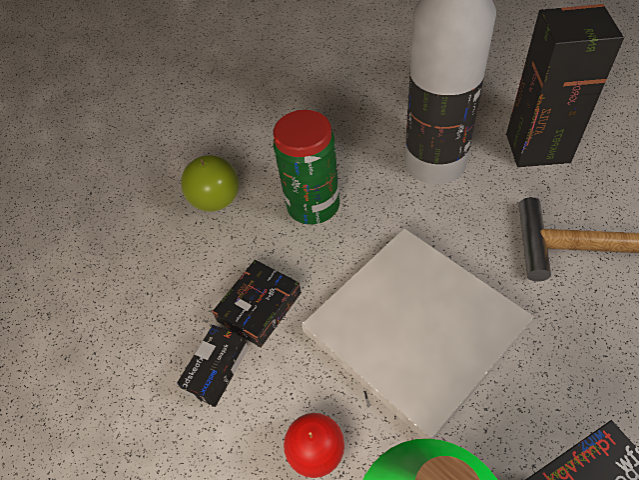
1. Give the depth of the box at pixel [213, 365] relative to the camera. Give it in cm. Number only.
57.7
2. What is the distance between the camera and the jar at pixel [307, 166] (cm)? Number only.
62.1
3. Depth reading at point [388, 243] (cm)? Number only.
66.3
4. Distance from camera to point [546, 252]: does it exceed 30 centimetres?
yep
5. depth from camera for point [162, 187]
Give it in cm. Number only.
78.3
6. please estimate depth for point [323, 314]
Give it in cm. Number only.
61.3
